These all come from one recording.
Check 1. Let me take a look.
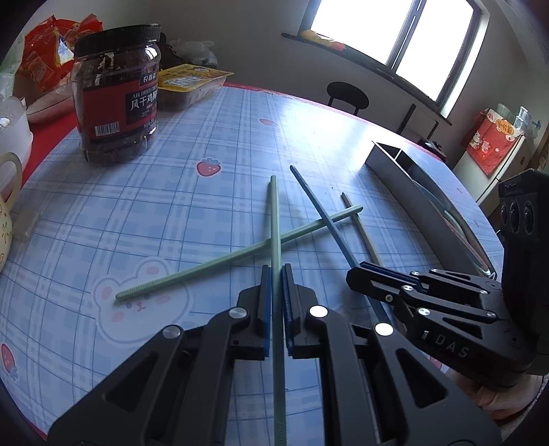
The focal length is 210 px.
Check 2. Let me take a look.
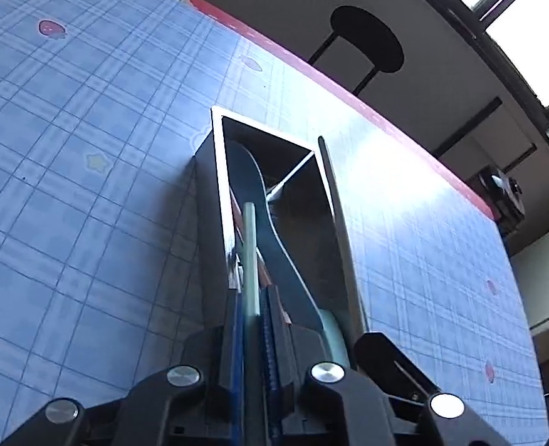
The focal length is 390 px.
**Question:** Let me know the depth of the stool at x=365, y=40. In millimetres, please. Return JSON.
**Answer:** {"estimate_mm": 974}

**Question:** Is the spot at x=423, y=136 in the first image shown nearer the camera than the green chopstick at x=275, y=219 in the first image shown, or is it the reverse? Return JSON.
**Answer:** {"estimate": "green chopstick at x=275, y=219 in the first image shown"}

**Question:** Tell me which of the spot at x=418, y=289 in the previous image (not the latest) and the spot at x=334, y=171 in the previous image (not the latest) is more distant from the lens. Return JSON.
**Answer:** {"estimate": "spot at x=334, y=171 in the previous image (not the latest)"}

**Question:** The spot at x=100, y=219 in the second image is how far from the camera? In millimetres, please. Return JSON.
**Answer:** {"estimate_mm": 201}

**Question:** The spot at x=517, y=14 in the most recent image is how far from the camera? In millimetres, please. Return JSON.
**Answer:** {"estimate_mm": 1116}

